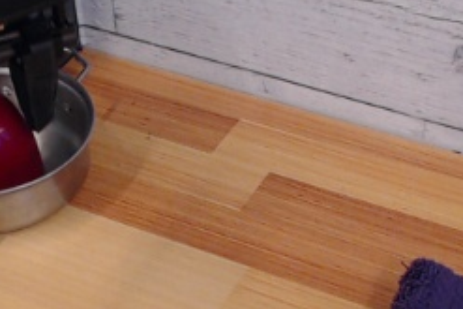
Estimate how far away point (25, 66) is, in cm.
47.6
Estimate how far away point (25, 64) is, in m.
0.47
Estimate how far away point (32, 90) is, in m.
0.49
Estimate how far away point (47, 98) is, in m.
0.50
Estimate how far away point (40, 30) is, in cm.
47.5
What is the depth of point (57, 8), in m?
0.47
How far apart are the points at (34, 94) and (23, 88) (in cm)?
1.4
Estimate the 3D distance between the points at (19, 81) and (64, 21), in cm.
4.0
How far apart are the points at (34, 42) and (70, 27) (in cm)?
1.9
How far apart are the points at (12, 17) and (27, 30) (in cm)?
1.4
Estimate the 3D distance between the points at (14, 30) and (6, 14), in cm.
2.1
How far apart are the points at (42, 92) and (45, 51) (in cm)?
2.3
